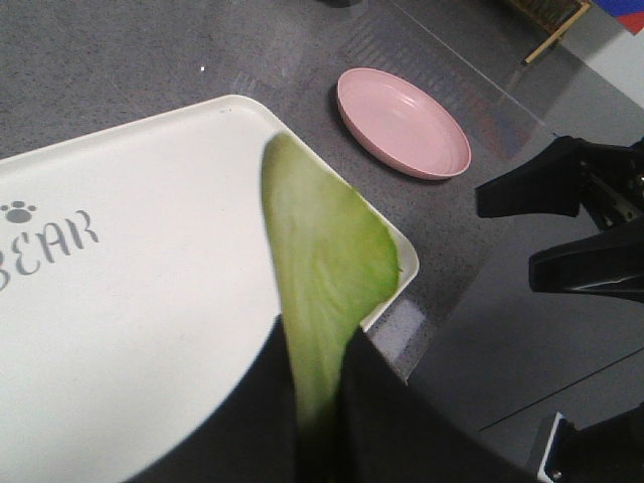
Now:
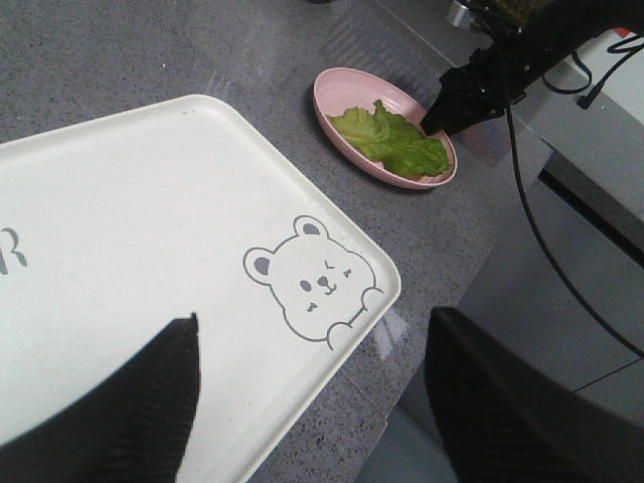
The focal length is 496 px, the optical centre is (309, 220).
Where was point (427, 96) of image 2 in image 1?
[442, 93]
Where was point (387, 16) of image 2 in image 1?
[404, 18]
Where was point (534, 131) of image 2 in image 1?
[547, 126]
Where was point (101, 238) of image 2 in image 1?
[158, 220]
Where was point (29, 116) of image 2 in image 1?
[91, 115]
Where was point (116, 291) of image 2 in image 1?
[173, 264]
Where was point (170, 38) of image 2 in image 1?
[206, 44]
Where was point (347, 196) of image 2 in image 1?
[369, 186]
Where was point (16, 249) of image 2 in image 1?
[89, 228]
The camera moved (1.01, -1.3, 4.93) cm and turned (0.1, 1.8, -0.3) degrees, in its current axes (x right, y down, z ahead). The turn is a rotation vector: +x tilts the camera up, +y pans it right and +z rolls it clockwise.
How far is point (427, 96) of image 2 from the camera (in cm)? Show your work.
Same point in image 1: (442, 93)
Lens distortion: small
With the camera's turn undone = (442, 93) rotated by (-0.1, -1.8, 0.3) degrees = (426, 96)
Shift in x = 426 - 427 = -1 px, too small to triangulate
Estimated depth ~ 75.8 cm
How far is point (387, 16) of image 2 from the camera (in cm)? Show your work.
Same point in image 1: (404, 18)
Lens distortion: small
With the camera's turn undone = (404, 18) rotated by (-0.1, -1.8, 0.3) degrees = (389, 21)
Shift in y = 21 - 16 = 5 px, too small to triangulate
Estimated depth ~ 90.9 cm
